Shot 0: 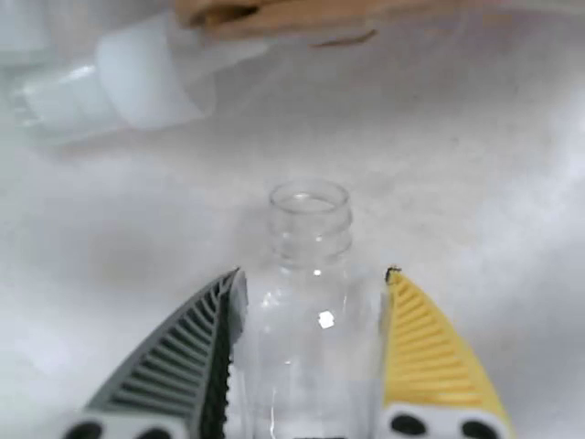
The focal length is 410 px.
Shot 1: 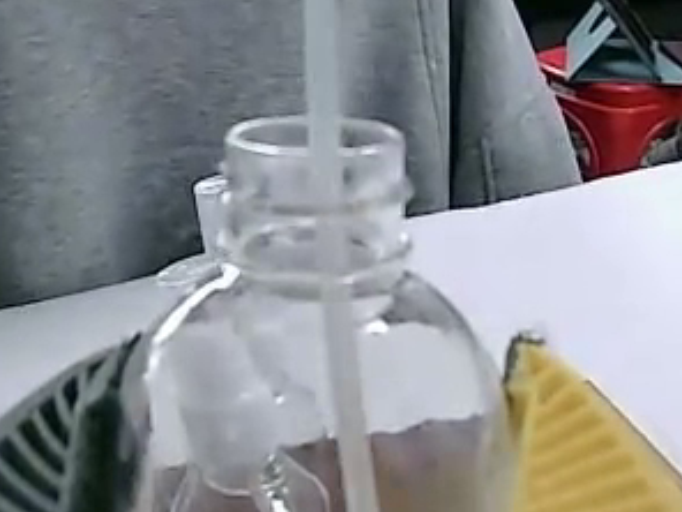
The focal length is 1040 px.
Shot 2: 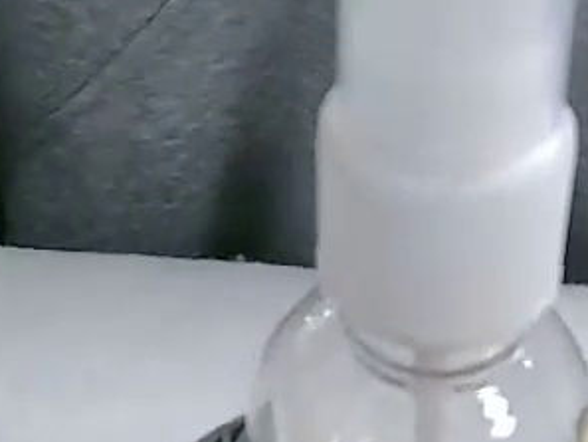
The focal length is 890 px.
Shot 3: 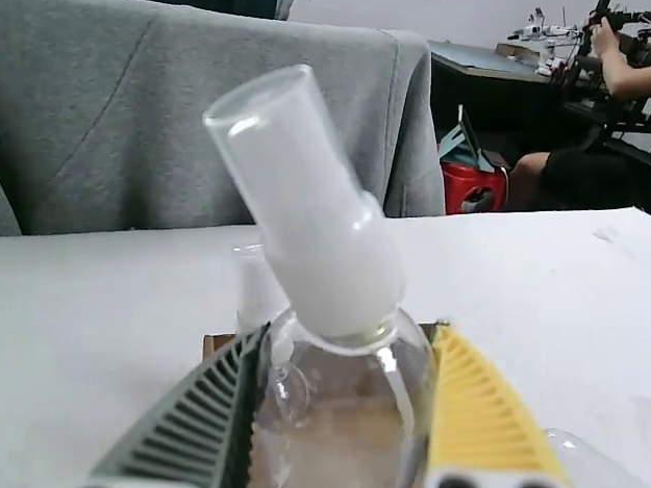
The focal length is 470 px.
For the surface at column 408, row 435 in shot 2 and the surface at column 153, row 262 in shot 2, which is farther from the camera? It would be the surface at column 153, row 262 in shot 2.
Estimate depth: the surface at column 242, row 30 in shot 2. 12.7in from the camera.
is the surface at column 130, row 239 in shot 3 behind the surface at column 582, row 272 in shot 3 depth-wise no
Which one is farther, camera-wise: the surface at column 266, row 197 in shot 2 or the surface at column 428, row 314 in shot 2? That's the surface at column 266, row 197 in shot 2.
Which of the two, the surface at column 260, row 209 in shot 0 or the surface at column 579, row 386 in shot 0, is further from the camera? The surface at column 579, row 386 in shot 0 is the farther one.
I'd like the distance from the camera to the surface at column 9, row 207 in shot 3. Estimated at 15.7in.
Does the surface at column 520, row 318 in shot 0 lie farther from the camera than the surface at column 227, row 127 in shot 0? yes
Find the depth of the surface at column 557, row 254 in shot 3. About 22.0in.
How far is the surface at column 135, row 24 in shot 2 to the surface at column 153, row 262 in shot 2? Straight line: 3.3in.
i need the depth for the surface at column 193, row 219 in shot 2 14.6in.
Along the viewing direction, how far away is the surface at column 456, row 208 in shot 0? The camera is 5.4in from the surface at column 456, row 208 in shot 0.
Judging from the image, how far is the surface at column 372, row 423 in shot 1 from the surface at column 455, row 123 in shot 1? About 19.4in, straight-line.
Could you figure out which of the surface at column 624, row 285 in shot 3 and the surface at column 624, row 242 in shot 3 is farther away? The surface at column 624, row 242 in shot 3 lies farther out.
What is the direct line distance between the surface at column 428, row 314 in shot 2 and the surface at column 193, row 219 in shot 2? Approximately 11.2in.
